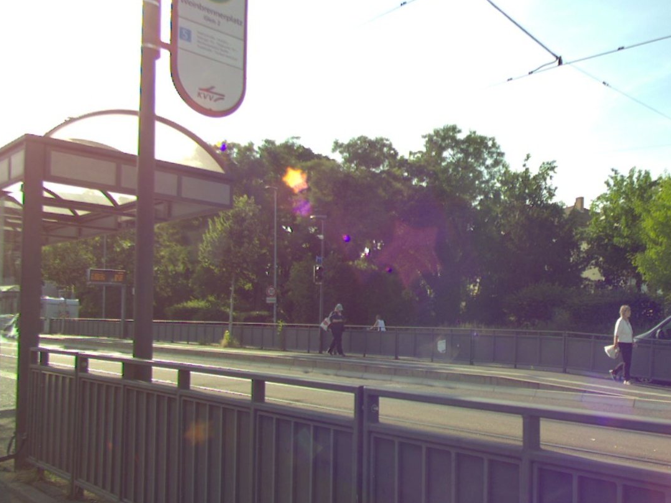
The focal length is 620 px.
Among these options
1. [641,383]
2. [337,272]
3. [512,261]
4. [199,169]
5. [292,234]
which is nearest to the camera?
[199,169]

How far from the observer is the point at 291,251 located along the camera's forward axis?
46113 mm

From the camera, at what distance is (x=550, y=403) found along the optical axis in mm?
10825

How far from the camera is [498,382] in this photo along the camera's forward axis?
1224cm

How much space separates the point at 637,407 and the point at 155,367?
48.0 feet

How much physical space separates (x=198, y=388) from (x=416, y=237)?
1969 centimetres

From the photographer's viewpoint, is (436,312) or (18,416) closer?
(18,416)

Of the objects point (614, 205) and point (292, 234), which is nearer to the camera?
point (614, 205)

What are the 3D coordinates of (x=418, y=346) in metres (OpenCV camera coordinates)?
(2.40, 2.68, 17.74)

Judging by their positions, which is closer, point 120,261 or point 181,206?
point 181,206

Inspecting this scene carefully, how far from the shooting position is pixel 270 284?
41.5 m

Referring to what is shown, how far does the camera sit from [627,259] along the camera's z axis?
30.1 m

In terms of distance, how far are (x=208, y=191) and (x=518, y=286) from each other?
27262 mm

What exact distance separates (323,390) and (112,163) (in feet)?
28.0

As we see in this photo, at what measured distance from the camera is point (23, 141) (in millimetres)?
5550

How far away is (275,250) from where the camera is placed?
4467cm

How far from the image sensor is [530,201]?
41148 millimetres

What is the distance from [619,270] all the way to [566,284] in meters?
3.52

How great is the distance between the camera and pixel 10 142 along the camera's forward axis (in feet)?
18.2

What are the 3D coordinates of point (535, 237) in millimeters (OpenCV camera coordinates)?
(11173, -777, 33525)

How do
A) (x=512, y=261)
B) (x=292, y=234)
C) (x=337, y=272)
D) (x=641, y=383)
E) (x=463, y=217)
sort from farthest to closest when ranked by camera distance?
1. (x=292, y=234)
2. (x=337, y=272)
3. (x=512, y=261)
4. (x=463, y=217)
5. (x=641, y=383)

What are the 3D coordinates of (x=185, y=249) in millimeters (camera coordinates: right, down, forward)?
(-10345, -51, 45813)

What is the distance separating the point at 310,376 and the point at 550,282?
19.7m
